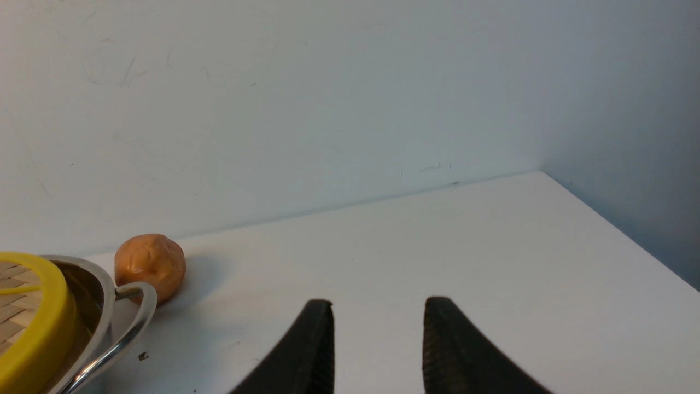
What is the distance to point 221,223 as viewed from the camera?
2.000ft

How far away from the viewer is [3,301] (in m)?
0.333

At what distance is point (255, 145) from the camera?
56.9 centimetres

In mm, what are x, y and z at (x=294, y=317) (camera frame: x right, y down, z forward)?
(-57, 96, 430)

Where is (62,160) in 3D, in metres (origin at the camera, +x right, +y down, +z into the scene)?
(-0.327, -0.051, 0.548)

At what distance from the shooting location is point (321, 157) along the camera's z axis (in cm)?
58.6

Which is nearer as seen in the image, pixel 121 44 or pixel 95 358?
pixel 95 358

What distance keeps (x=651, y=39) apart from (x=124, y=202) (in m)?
0.636

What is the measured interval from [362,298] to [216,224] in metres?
0.254

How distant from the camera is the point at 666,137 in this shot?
633mm

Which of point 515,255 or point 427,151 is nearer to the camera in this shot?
point 515,255

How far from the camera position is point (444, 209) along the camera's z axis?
1.866ft

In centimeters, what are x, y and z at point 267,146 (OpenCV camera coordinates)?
(-10.8, -6.8, 57.1)

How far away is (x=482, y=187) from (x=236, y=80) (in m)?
0.311

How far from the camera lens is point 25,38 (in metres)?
0.486

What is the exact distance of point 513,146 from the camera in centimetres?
61.1

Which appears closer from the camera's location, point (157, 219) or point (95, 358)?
point (95, 358)

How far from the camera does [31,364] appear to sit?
0.288 metres

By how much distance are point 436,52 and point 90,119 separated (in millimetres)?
378

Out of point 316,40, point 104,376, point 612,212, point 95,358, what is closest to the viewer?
point 95,358

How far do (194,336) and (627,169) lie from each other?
22.01 inches

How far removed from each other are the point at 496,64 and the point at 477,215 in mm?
172

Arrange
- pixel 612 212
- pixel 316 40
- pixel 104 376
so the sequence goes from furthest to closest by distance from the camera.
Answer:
pixel 612 212, pixel 316 40, pixel 104 376
